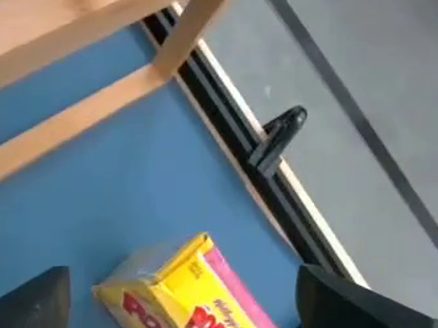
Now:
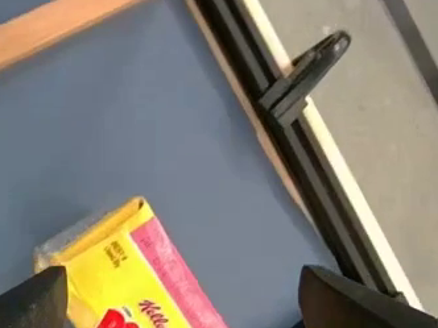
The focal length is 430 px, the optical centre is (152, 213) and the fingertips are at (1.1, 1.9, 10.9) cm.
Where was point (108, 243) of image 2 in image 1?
[190, 263]
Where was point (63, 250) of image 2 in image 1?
[161, 271]
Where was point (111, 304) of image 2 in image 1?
[196, 303]
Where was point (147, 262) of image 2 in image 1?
[215, 274]
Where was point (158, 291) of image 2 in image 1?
[224, 293]
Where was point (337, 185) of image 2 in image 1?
[309, 218]
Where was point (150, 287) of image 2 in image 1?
[219, 290]
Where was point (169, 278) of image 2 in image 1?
[229, 284]
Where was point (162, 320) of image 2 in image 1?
[228, 312]
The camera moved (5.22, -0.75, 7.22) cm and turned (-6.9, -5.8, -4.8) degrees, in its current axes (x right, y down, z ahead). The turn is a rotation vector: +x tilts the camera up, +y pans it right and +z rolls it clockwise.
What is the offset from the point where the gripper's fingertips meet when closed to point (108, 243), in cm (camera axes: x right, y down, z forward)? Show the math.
In image 1: (190, 263)
Lens distortion: small
With the camera's turn undone = (190, 263) rotated by (6.9, 5.8, 4.8) degrees = (232, 216)
Disparity in x = 232 - 108 = 124 px
Pixels from centre = 232 - 152 = 80 px
Depth = (focal length * move right - pixels from centre * move ahead) / disparity = (430 * 5.22 - 80 * 7.22) / 124 = (2244.6 - 577.6) / 124 = 1667 / 124 = 13.4 cm
Right of the camera = (x - centre x) * depth / focal length = (108 - 152) * 13.4 / 430 = -1.4 cm
Down from the camera = (y - centre y) * depth / focal length = (243 - 213) * 13.4 / 430 = 0.9 cm
From the fingertips = (right, down, depth) - fingertips = (-1.4, 0.9, 13.4) - (1.1, 1.9, 10.9) = (-2.5, -1.0, 2.5) cm
Between the fingers? no
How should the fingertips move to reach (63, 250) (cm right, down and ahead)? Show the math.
In image 1: (161, 271)
Lens distortion: small
With the camera's turn undone = (161, 271) rotated by (6.9, 5.8, 4.8) degrees = (202, 221)
Disparity in x = 202 - 63 = 139 px
Pixels from centre = 202 - 152 = 50 px
Depth = (focal length * move right - pixels from centre * move ahead) / disparity = (430 * 5.22 - 50 * 7.22) / 139 = (2244.6 - 361) / 139 = 1883.6 / 139 = 13.6 cm
Right of the camera = (x - centre x) * depth / focal length = (63 - 152) * 13.6 / 430 = -2.8 cm
Down from the camera = (y - centre y) * depth / focal length = (250 - 213) * 13.6 / 430 = 1.2 cm
From the fingertips = (right, down, depth) - fingertips = (-2.8, 1.2, 13.6) - (1.1, 1.9, 10.9) = (-3.9, -0.7, 2.7) cm
Between the fingers? no
